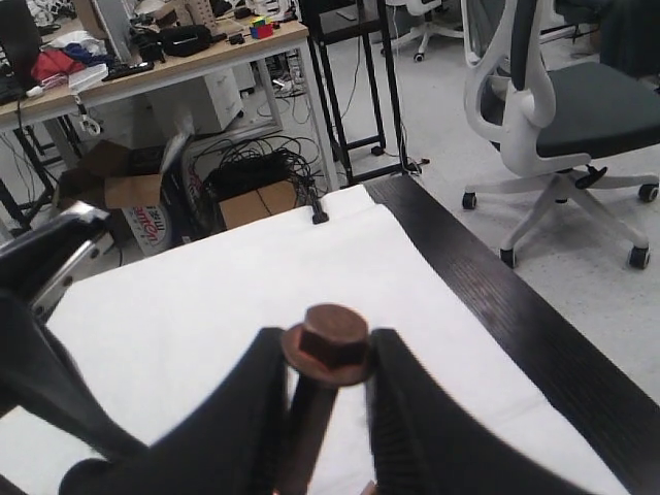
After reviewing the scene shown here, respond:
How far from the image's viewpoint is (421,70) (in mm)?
3363

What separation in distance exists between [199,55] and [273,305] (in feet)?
4.402

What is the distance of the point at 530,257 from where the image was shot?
163.5cm

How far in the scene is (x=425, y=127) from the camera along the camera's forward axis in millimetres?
2638

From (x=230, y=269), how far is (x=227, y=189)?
1.484 m

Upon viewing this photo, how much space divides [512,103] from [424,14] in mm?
2831

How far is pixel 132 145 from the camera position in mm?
3211

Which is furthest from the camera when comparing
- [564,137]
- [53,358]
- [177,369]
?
[564,137]

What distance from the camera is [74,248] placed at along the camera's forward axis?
0.205 meters

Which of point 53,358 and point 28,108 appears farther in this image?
point 28,108

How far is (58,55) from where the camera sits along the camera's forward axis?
172.1 cm

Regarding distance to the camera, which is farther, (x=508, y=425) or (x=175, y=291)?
(x=175, y=291)

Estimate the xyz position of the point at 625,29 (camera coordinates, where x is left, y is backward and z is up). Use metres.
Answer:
(-1.304, -2.264, 0.866)

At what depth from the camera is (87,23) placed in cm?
182.2

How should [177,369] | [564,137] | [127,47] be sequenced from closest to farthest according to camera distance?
[177,369] < [564,137] < [127,47]

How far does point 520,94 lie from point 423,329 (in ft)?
3.142

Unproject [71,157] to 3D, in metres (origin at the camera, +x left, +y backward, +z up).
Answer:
(1.516, -2.990, 0.396)

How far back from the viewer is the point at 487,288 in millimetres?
516

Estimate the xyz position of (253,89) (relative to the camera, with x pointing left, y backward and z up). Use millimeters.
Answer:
(559, -3651, 975)

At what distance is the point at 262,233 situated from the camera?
2.244 ft

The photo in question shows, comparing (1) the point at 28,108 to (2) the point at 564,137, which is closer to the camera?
(2) the point at 564,137

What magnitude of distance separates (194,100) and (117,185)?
1266 millimetres

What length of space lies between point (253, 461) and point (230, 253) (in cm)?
60.6
